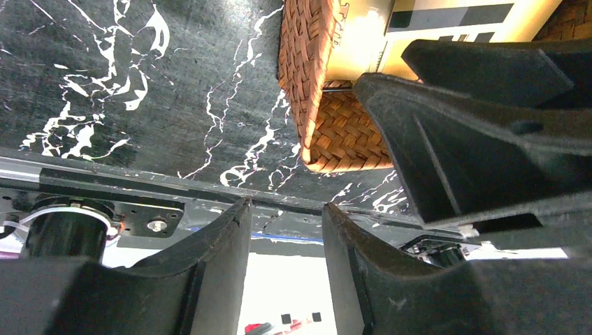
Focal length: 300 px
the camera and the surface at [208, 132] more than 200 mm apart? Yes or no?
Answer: yes
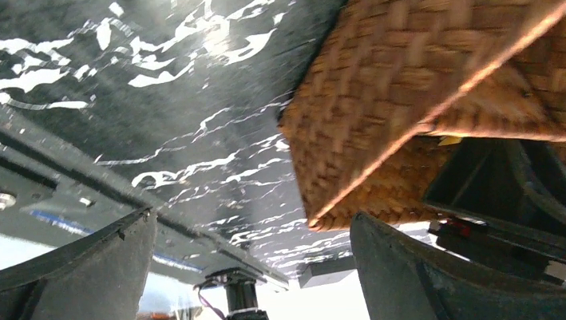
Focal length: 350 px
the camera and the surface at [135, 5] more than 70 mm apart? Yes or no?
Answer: yes
